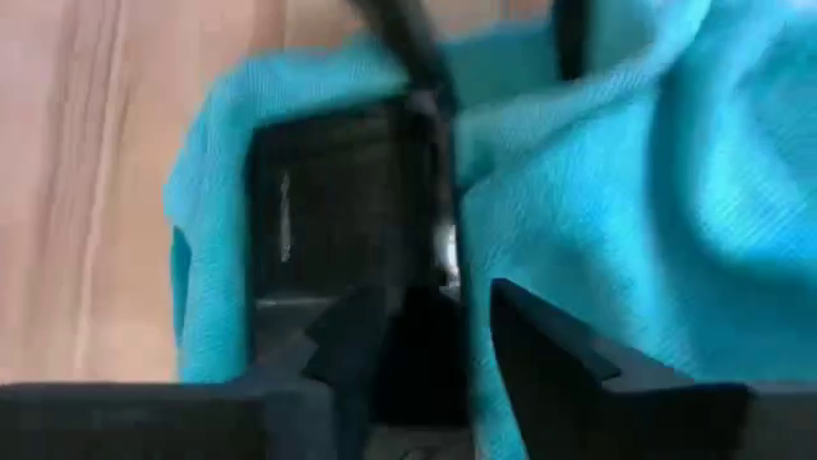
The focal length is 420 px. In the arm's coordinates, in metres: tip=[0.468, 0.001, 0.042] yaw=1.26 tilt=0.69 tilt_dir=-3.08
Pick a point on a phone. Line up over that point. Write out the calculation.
Phone: at (324, 203)
Spot straight below the gripper: (454, 305)
Offset right in the picture ≈ -0.038 m
Offset up in the picture ≈ 0.031 m
Picture right, in the arm's axes = (cos(yaw), sin(yaw)) = (cos(1.26), sin(1.26)) = (0.306, 0.952)
Picture up, in the arm's axes = (-sin(yaw), cos(yaw)) = (-0.952, 0.306)
Move = offset right × picture right + offset up × picture up = -0.038 × (0.306, 0.952) + 0.031 × (-0.952, 0.306) = (-0.041, -0.027) m
Target = tip + move = (0.468, 0.001) + (-0.041, -0.027) = (0.427, -0.026) m
Distance to move = √((-0.041)² + (-0.027)²) = 0.049 m
Lined up to begin with (within 0.02 m)? 0.049 ≥ 0.02, so no
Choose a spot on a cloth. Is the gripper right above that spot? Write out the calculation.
Cloth: at (640, 192)
Spot straight below the gripper: (454, 305)
Offset right in the picture ≈ 0.052 m
Offset up in the picture ≈ 0.030 m
Picture right, in the arm's axes = (cos(yaw), sin(yaw)) = (cos(1.26), sin(1.26)) = (0.306, 0.952)
Picture up, in the arm's axes = (-sin(yaw), cos(yaw)) = (-0.952, 0.306)
Move = offset right × picture right + offset up × picture up = 0.052 × (0.306, 0.952) + 0.030 × (-0.952, 0.306) = (-0.013, 0.059) m
Target = tip + move = (0.468, 0.001) + (-0.013, 0.059) = (0.455, 0.060) m
Distance to move = √((-0.013)² + 0.059²) = 0.060 m
Lined up (within 0.02 m)? 0.060 ≥ 0.02, so no
